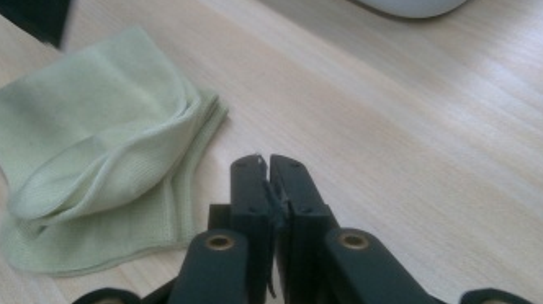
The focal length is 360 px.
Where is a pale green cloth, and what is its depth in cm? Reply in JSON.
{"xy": [100, 205], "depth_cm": 10.9}
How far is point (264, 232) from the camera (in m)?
0.071
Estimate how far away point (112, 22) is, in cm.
20.4
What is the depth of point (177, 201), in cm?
12.9
